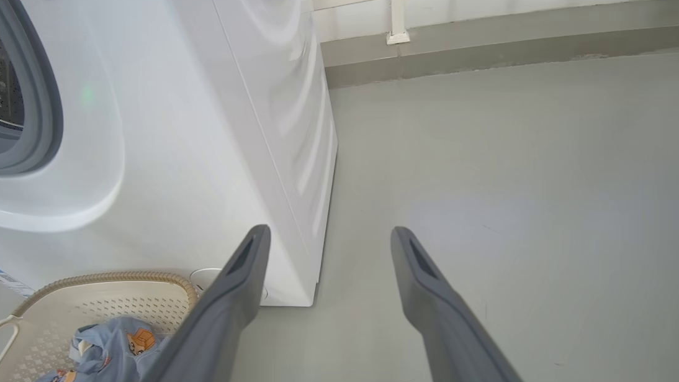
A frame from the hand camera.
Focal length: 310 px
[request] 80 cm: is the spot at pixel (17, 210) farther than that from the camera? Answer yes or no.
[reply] No
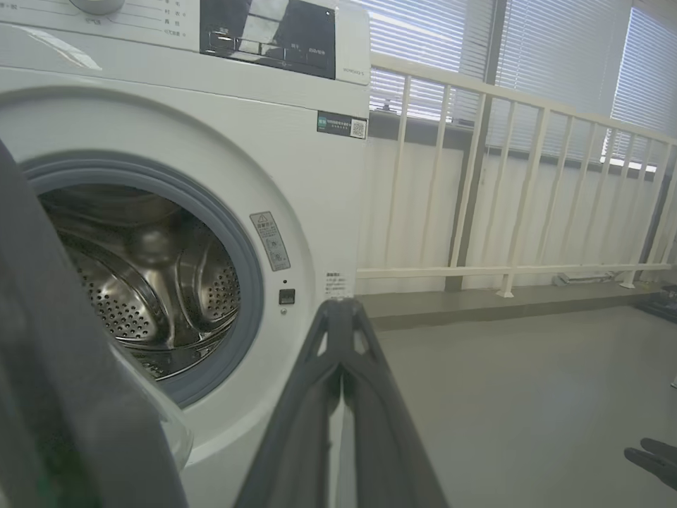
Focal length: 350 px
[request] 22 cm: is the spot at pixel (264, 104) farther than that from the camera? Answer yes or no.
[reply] Yes
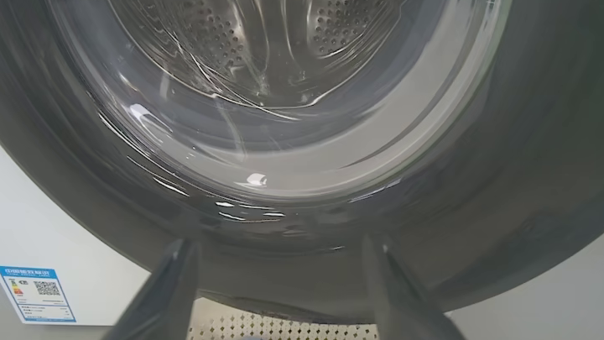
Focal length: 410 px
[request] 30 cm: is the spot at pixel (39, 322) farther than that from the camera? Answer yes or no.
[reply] Yes
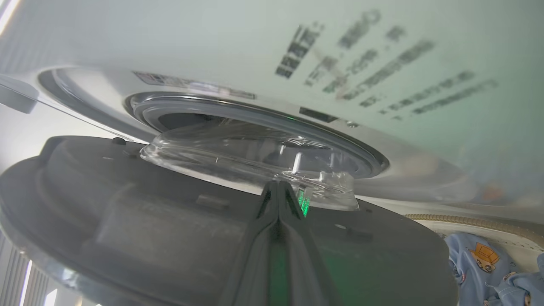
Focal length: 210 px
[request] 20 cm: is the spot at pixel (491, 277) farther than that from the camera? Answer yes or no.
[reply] Yes
